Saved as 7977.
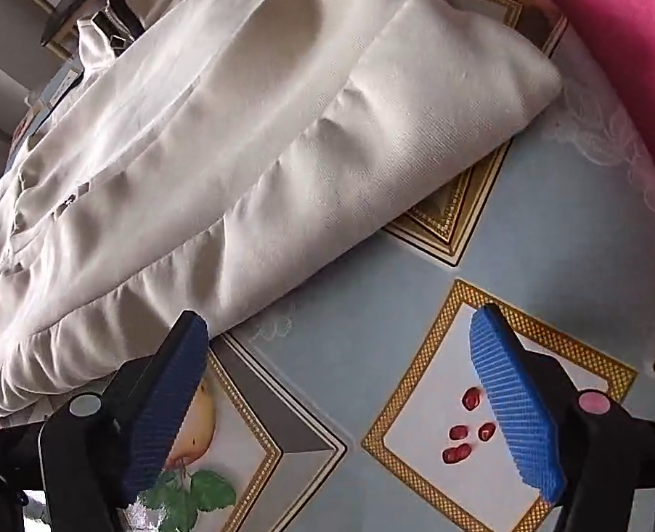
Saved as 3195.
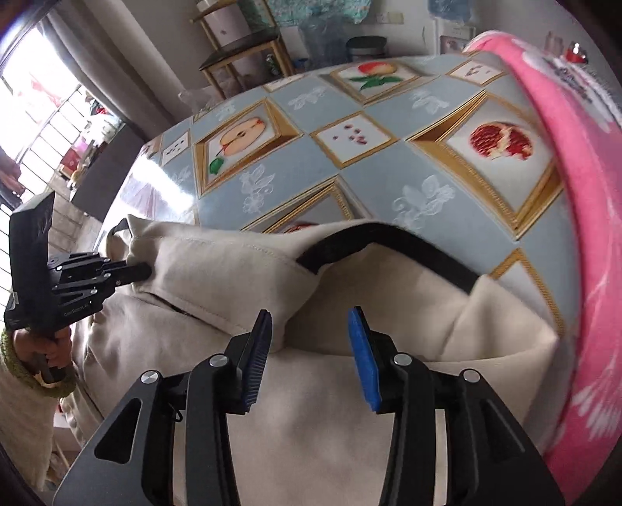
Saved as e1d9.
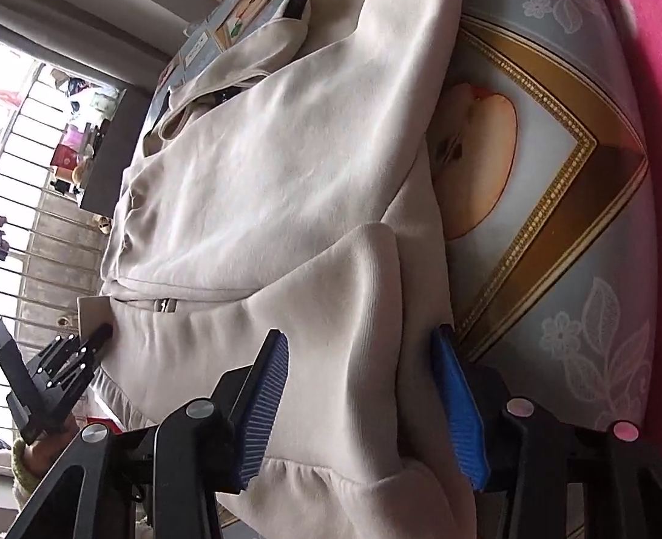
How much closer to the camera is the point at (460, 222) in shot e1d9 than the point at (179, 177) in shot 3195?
156 millimetres
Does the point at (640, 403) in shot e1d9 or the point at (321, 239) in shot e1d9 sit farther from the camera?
the point at (321, 239) in shot e1d9
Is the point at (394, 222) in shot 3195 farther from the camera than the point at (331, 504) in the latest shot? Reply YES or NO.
YES
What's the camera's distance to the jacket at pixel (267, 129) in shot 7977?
approximately 187 millimetres
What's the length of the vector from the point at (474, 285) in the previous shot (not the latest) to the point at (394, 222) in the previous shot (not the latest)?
approximately 75 millimetres
